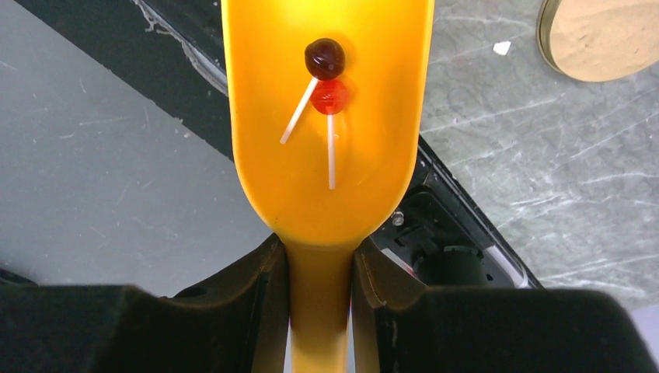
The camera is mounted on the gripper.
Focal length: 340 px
In the actual world, the orange plastic scoop at [330, 148] is how far from the dark ball lollipop at [325, 56]? A rough figure will do.
Around 3 cm
What's the z-distance of the orange plastic scoop at [330, 148] from the camera? A rough figure will do.
Around 11 cm
Tell me how far into the scene the dark ball lollipop at [325, 56] sits, measured from the camera. A rough figure will do.
Around 10 cm
Let me know the depth of the red ball lollipop at [330, 97]. A rough figure will do.
Around 10 cm
Please tell me the depth of the point at [329, 231] as seen from the camera. A rough figure will do.
Around 11 cm
Is the point at [203, 106] at less than 10 cm from the camera?
No
What is the depth value of the point at [449, 158]? A rough figure will do.
Around 26 cm
What depth does the camera see the point at [427, 219] at? A rough figure will do.
Around 30 cm
